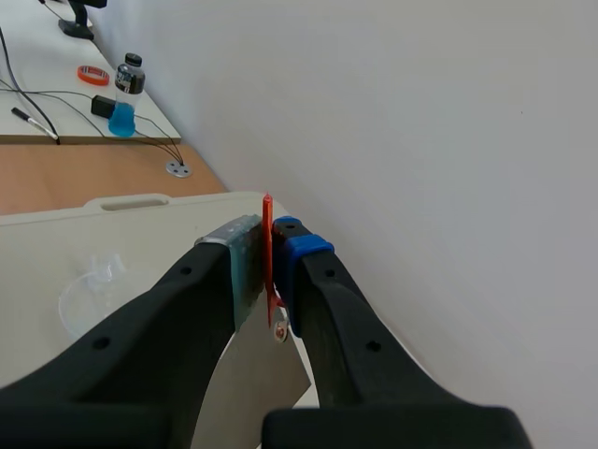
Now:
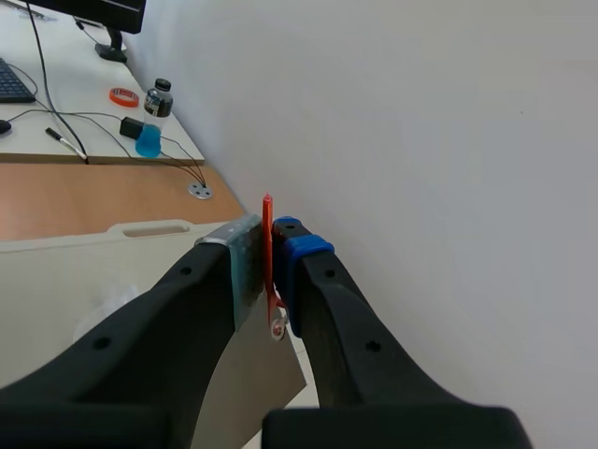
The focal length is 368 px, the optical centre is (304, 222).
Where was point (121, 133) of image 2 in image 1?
[93, 112]
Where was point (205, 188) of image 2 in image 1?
[183, 166]
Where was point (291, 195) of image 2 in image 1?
[269, 168]
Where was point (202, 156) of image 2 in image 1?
[178, 134]
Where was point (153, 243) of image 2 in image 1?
[132, 216]
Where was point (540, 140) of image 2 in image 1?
[508, 101]
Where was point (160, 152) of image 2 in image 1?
[134, 131]
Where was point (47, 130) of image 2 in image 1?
[13, 110]
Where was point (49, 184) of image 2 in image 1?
[19, 165]
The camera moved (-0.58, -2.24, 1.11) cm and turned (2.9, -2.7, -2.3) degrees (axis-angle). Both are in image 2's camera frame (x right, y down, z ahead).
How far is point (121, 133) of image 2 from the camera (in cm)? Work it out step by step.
In image 1: (93, 112)
Lens distortion: small
With the camera's turn undone = (93, 112) rotated by (-2.9, 2.7, 2.3) degrees = (122, 127)
Shift in y = 127 − 133 = -6 px, too small to triangulate
Estimated depth ≈ 107.1 cm
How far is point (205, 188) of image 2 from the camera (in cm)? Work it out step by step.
In image 1: (183, 166)
Lens distortion: small
With the camera's turn undone = (183, 166) rotated by (-2.9, 2.7, 2.3) degrees = (205, 181)
Shift in y = 181 − 188 = -7 px, too small to triangulate
Estimated depth ≈ 107.4 cm
